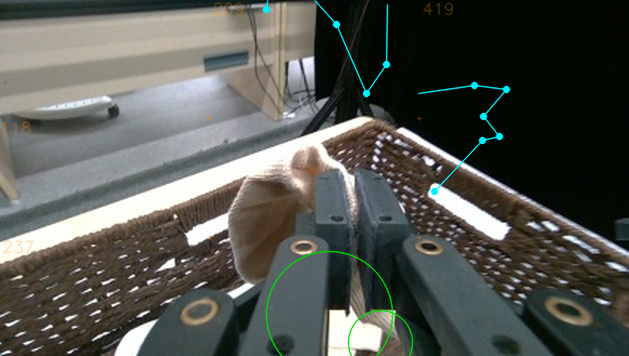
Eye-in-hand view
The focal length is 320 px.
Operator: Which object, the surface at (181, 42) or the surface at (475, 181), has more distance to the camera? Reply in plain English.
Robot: The surface at (181, 42) is deeper.
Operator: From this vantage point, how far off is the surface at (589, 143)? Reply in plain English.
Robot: Roughly 97.6 cm from the viewpoint.
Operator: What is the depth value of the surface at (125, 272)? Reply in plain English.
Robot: About 24.0 cm from the camera.
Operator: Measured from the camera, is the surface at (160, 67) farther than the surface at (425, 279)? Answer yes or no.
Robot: yes
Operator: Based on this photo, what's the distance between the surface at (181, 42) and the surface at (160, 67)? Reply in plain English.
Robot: It's about 13.4 cm.
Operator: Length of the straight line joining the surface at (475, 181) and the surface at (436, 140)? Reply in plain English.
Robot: Best guess: 125.0 cm.
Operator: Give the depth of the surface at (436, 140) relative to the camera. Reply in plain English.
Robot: The depth is 146.4 cm.
